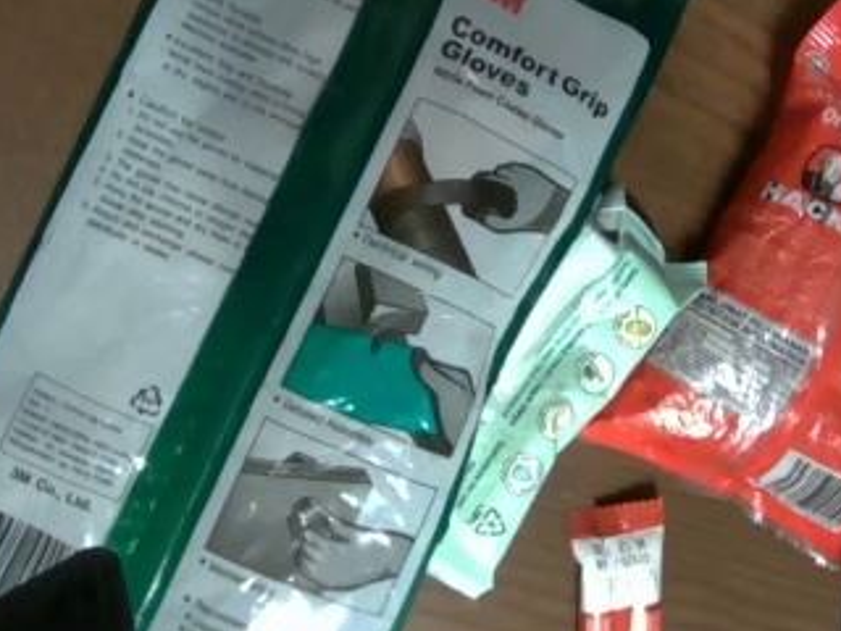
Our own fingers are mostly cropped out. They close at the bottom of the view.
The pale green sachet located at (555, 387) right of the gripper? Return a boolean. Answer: True
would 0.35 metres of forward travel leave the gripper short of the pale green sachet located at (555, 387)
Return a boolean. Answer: False
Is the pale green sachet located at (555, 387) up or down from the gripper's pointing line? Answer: Down
